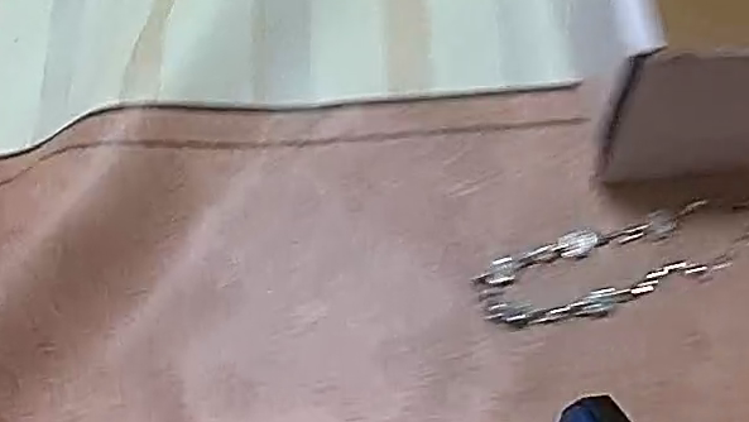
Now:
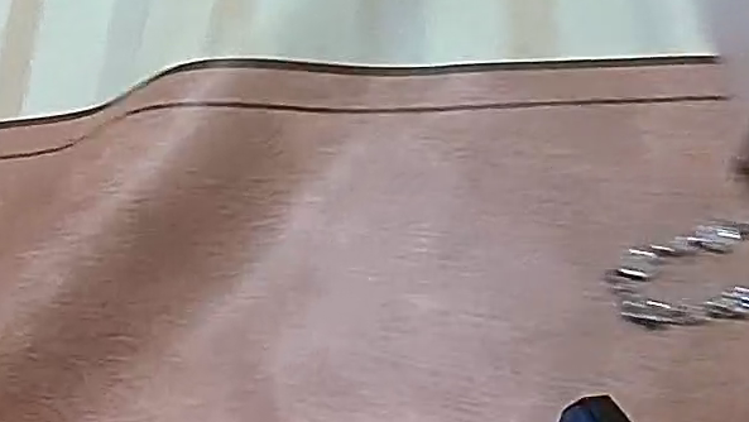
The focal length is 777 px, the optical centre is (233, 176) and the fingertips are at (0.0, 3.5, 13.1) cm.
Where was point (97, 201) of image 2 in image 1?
[29, 230]
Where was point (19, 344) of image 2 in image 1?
out of view
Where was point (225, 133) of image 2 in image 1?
[137, 168]
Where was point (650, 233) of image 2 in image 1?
[515, 244]
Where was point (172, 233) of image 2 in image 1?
[92, 256]
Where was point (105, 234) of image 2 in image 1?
[35, 258]
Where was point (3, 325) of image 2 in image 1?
out of view
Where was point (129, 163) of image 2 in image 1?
[56, 196]
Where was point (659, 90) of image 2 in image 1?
[525, 116]
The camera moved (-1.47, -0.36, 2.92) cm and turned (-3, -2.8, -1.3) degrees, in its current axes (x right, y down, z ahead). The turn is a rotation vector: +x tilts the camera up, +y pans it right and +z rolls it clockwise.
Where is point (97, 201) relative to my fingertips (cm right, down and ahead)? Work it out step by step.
Same point in image 1: (29, 230)
Lens distortion: too large to triangulate
Estimated depth ~ 20.3 cm
Right of the camera = (x - centre x) * depth / focal length = (97 - 233) * 20.3 / 777 = -3.6 cm
Down from the camera = (y - centre y) * depth / focal length = (201 - 176) * 20.3 / 777 = 0.7 cm
From the fingertips = (right, down, depth) - fingertips = (-3.6, 0.7, 20.3) - (0.0, 3.5, 13.1) = (-3.6, -2.8, 7.2) cm
Between the fingers? no
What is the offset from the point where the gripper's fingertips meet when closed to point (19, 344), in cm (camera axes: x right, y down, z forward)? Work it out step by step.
Same point in image 1: out of view, so can't triangulate
Estimated depth ~ 19.8 cm
Right of the camera ~ -5.7 cm
Down from the camera ~ 4.5 cm
From the fingertips = (right, down, depth) - fingertips = (-5.7, 4.5, 19.8) - (0.0, 3.5, 13.1) = (-5.7, 1.0, 6.7) cm
Between the fingers? no
